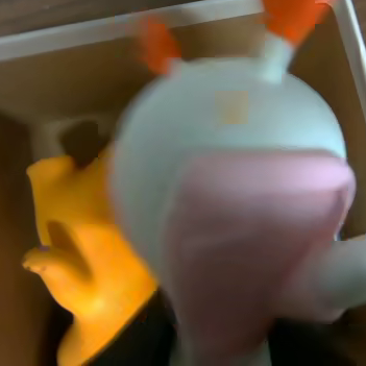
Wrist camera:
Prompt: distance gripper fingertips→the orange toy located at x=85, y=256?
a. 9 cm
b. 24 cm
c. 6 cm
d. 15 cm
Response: a

